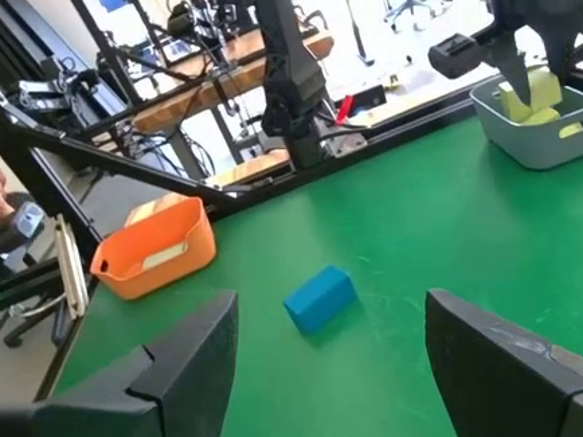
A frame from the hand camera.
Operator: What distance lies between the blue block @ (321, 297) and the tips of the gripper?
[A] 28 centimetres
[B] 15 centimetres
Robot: A
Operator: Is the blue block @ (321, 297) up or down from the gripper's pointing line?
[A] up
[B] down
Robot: B
